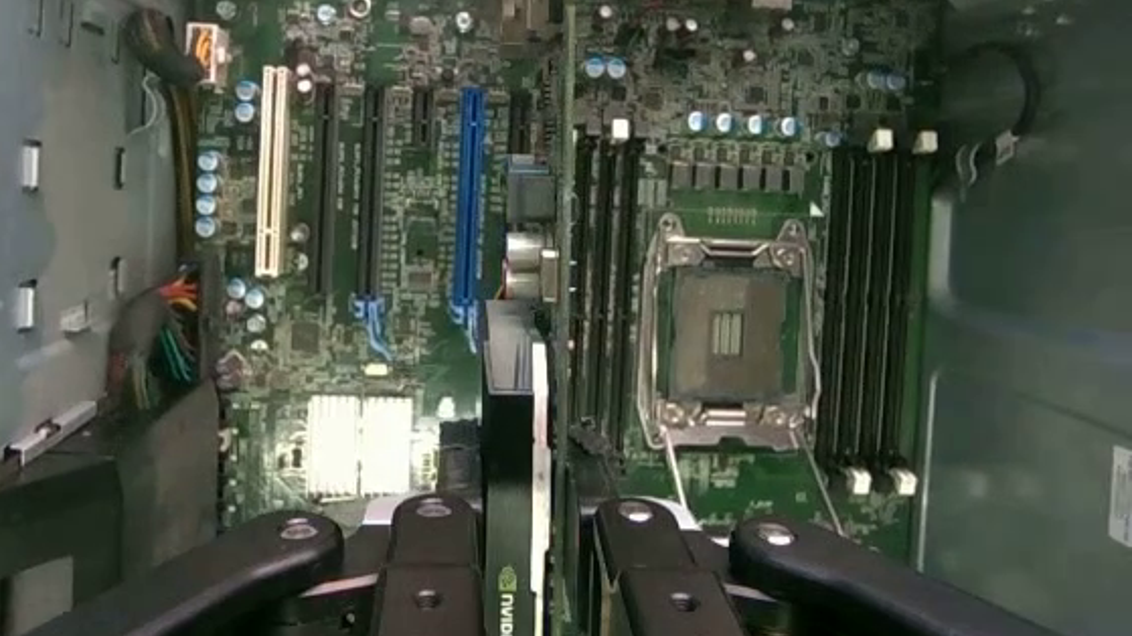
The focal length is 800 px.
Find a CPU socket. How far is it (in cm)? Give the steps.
Position in the image: (723, 327)
Edges: (728, 240), (728, 438)
Span in the image = 438 - 240 = 198 px
Real span ~ 8.6 cm
Depth = focal length * real span / span in the image = 800 * 8.6 / 198 = 34.7 cm
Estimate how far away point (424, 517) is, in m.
0.10
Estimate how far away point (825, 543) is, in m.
0.10
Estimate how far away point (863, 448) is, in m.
0.35
